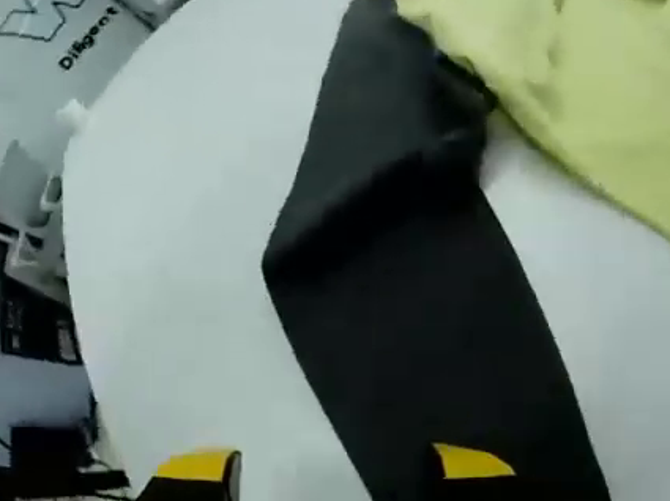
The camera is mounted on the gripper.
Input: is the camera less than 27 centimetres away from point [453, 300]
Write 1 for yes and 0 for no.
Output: 1
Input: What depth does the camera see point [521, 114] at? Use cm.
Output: 14.1 centimetres
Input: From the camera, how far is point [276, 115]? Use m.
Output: 0.232 metres
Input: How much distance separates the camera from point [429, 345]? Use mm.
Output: 126 millimetres
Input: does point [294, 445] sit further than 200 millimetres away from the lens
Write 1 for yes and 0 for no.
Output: 0
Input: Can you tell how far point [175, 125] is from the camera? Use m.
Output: 0.311 metres
